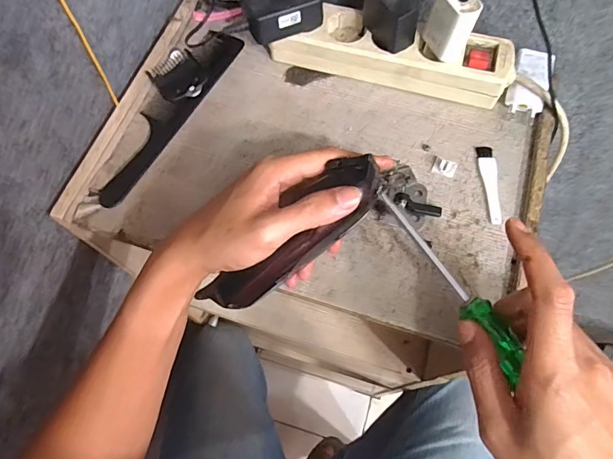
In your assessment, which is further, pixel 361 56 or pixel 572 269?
pixel 572 269

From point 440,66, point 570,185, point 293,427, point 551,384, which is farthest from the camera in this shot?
point 293,427

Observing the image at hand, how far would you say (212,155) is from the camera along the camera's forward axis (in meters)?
0.410

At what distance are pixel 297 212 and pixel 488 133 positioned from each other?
0.226 m

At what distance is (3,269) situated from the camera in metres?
0.357

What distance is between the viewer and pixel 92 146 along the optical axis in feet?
1.324

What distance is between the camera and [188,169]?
0.405 m

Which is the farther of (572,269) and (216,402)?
(572,269)

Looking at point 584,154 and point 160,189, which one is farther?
point 584,154

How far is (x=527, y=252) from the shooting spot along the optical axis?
243 mm

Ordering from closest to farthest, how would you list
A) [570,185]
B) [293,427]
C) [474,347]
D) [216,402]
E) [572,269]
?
1. [474,347]
2. [570,185]
3. [216,402]
4. [572,269]
5. [293,427]

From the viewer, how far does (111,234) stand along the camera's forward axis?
38.1cm

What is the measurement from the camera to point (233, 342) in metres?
0.758

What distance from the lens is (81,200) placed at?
1.277ft

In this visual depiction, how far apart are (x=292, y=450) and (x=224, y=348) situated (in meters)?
0.558

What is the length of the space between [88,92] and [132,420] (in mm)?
278

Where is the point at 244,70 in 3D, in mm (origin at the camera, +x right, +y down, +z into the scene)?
(-63, -162, 443)

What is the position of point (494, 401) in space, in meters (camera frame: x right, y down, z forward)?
(0.112, 0.103, 0.257)

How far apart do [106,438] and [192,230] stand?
16.9 centimetres

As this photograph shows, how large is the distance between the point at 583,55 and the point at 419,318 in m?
0.307

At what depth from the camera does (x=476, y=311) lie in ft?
0.958

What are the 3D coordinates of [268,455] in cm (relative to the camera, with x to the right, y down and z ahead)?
(-5.3, 32.2, 62.2)

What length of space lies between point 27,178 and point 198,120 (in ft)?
0.496
